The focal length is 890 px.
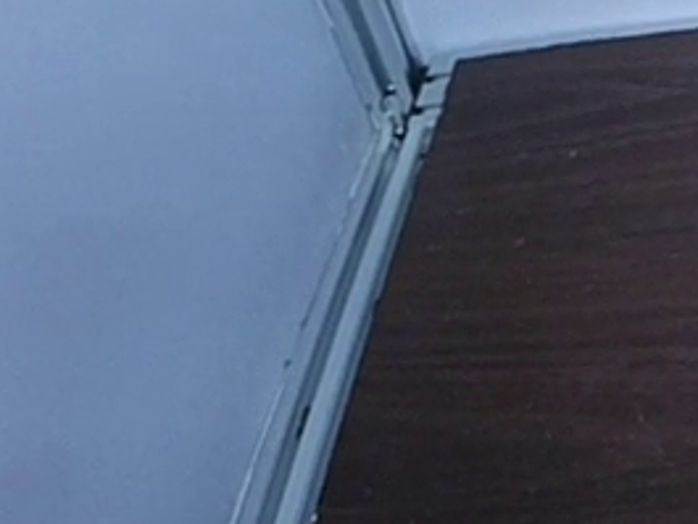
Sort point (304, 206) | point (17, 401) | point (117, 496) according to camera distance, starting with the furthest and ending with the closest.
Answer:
point (304, 206) > point (117, 496) > point (17, 401)

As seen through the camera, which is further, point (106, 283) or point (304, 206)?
point (304, 206)

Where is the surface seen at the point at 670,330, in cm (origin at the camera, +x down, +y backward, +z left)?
(2.4, -28.6, -10.8)

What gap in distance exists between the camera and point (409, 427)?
0.992ft

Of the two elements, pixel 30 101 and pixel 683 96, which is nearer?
pixel 30 101

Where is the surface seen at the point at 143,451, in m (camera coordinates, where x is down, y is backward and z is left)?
(0.064, -0.295, 0.071)

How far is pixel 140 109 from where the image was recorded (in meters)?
0.316

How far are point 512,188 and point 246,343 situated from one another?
12.9 centimetres

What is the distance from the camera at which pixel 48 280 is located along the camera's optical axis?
267 mm

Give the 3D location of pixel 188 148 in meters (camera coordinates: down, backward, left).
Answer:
(-0.043, -0.339, 0.063)

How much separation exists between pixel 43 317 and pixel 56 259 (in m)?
0.019

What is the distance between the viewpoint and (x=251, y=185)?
1.233 ft

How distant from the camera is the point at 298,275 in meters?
0.400

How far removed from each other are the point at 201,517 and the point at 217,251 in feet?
0.336

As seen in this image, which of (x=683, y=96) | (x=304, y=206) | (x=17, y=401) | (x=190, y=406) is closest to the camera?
(x=17, y=401)

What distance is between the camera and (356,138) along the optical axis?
1.525ft

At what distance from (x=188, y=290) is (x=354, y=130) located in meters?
0.168

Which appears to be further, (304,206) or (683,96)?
(304,206)

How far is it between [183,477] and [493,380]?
116mm

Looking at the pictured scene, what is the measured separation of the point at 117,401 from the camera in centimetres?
28.7

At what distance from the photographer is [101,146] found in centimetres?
29.5

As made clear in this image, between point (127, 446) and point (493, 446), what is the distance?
0.121 metres

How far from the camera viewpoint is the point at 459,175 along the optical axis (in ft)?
1.282
